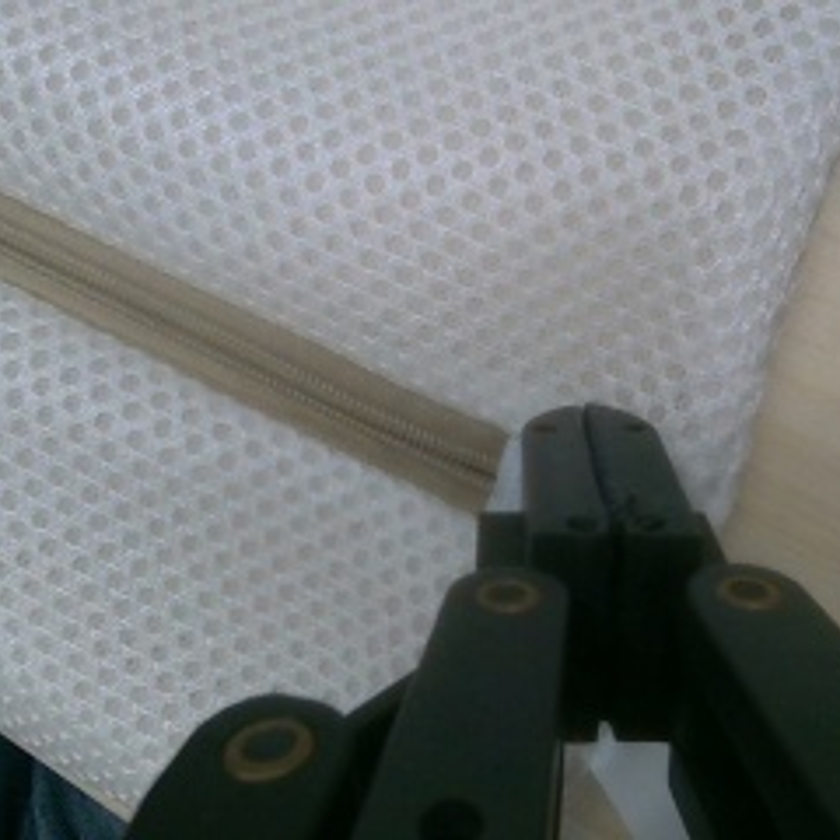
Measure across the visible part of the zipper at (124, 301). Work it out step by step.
Physical size: about 1.1 cm
Endpoints: (109, 333), (142, 264)
Size in pixels = sqrt((142 - 109)^2 + (333 - 264)^2) = 76 px
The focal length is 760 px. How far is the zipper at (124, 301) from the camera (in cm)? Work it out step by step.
Distance from the camera = focal length * physical size / size in pixels = 760 * 1.1 / 76 = 11.0 cm
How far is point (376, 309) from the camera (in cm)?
10.1
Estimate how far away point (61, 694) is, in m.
0.114
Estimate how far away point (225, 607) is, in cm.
10.4
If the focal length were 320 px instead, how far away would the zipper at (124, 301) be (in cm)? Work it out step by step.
Distance from the camera = focal length * physical size / size in pixels = 320 * 1.1 / 76 = 4.6 cm
